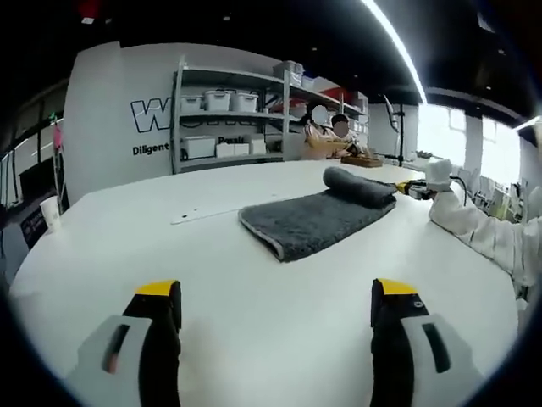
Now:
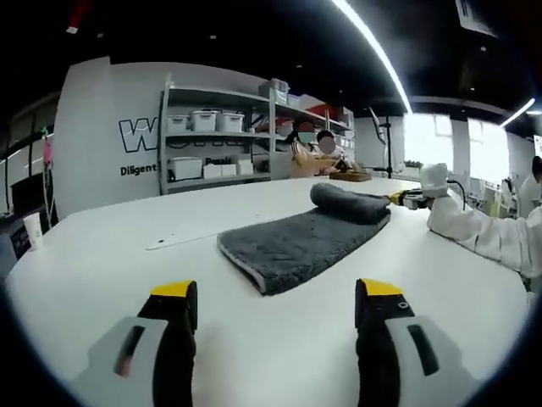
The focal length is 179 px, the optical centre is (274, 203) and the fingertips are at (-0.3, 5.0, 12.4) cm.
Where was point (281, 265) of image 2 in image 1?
[296, 237]
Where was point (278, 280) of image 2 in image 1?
[293, 249]
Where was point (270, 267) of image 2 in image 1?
[287, 238]
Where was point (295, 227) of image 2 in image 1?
[309, 206]
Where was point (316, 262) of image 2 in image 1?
[325, 237]
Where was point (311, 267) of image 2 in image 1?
[321, 240]
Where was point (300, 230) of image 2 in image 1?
[313, 209]
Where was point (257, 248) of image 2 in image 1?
[275, 222]
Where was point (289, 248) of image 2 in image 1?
[303, 224]
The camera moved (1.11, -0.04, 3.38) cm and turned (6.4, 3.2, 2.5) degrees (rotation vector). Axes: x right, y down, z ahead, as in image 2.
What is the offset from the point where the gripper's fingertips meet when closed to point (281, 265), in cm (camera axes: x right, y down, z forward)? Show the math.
In image 1: (296, 237)
Lens distortion: small
Without the rotation = (296, 237) rotated by (-6.4, -3.2, -2.5) degrees = (288, 257)
Shift in y = 257 - 265 = -8 px, too small to triangulate
Depth ≈ 19.7 cm
Right of the camera ≈ 0.8 cm
Down from the camera ≈ 7.2 cm
From the fingertips = (right, down, depth) - fingertips = (0.8, 7.2, 19.7) - (-0.3, 5.0, 12.4) = (1.1, 2.2, 7.3) cm
Would the fingertips close on that exact spot? no
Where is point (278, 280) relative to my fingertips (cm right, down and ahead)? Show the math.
In image 1: (293, 249)
Lens distortion: too large to triangulate
Depth ≈ 17.3 cm
Right of the camera ≈ 0.4 cm
Down from the camera ≈ 7.9 cm
From the fingertips = (right, down, depth) - fingertips = (0.4, 7.9, 17.3) - (-0.3, 5.0, 12.4) = (0.7, 2.9, 4.9) cm
Would the fingertips close on that exact spot? no
